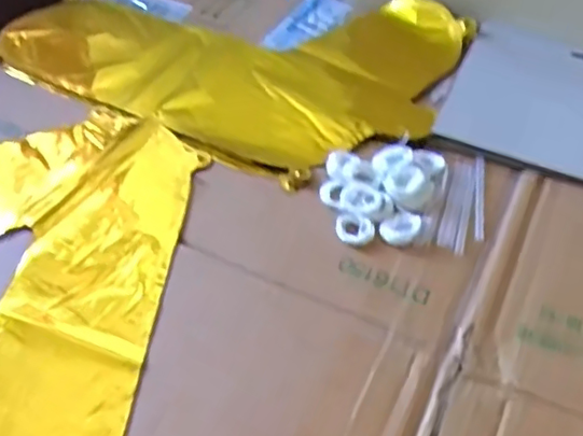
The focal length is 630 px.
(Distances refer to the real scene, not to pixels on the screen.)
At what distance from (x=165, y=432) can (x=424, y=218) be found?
22.5cm

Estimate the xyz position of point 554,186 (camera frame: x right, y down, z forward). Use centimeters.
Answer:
(19.8, -2.4, 47.0)

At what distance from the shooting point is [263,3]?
68.0 cm

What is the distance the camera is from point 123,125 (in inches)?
20.63

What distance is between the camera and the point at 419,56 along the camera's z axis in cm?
57.5

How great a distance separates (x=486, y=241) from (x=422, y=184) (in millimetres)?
61

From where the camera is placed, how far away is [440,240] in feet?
1.438

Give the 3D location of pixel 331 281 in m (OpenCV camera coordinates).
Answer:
(0.027, 0.042, 0.421)

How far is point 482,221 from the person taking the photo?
1.479 feet

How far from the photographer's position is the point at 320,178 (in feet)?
1.570

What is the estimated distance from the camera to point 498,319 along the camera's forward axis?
1.309ft

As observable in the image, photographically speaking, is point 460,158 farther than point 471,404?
Yes

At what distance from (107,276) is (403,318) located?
0.202 metres

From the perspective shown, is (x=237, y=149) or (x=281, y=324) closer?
(x=281, y=324)

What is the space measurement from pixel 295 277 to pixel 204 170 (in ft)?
0.405

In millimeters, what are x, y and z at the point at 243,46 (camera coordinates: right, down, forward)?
(-45, -158, 590)

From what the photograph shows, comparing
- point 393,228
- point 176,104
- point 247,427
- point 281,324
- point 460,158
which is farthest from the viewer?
point 176,104

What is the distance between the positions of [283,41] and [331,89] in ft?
0.286

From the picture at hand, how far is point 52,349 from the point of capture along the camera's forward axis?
40.3cm

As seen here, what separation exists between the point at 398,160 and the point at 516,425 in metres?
0.205

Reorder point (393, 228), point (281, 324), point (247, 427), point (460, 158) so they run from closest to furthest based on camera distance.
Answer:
point (247, 427) < point (281, 324) < point (393, 228) < point (460, 158)

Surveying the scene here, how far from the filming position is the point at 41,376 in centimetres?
39.4

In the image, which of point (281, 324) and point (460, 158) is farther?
point (460, 158)
